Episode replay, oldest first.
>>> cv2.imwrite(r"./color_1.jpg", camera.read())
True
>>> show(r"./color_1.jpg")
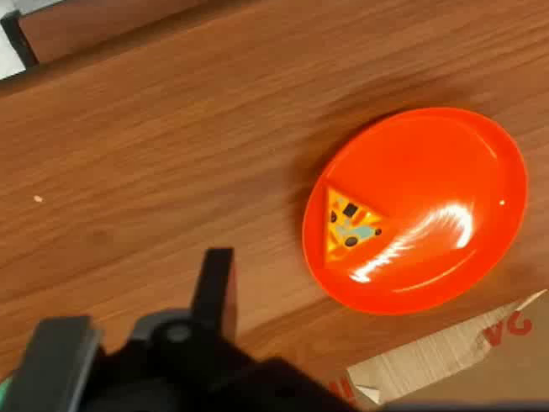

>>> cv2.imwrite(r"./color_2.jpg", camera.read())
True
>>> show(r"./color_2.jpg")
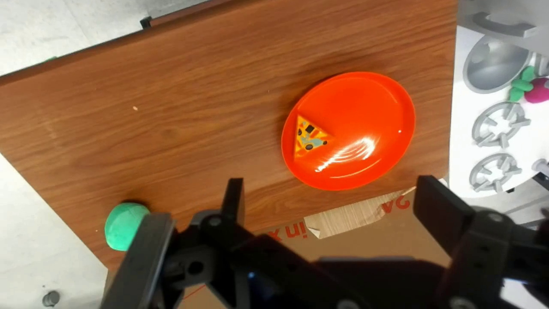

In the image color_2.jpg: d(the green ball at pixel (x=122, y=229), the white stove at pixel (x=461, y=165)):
91.9cm.
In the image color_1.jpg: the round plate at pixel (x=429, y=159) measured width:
19.0cm.
